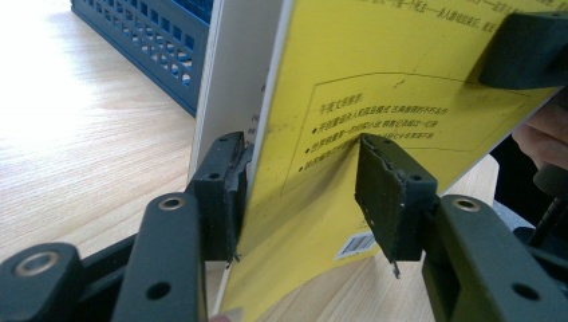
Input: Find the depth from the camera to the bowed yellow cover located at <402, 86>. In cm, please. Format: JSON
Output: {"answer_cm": 10.4}
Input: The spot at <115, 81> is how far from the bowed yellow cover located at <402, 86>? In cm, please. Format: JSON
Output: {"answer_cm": 28.5}
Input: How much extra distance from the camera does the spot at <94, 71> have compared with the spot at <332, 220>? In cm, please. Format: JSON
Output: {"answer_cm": 13.8}
